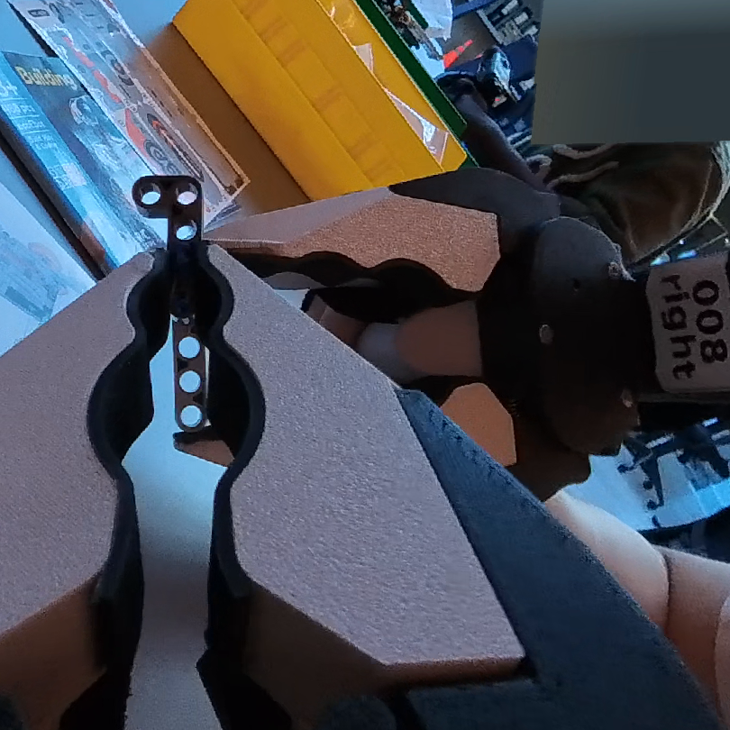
Depth estimate for pixel <672, 688>, please. -> 7.2 cm.
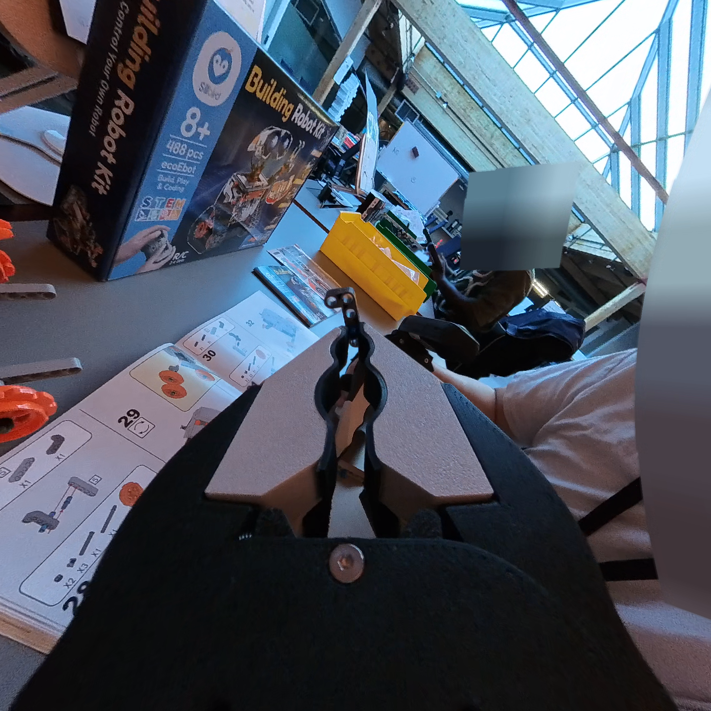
Depth estimate for the small dark angled beam near <344, 304>, please. -> 15.0 cm.
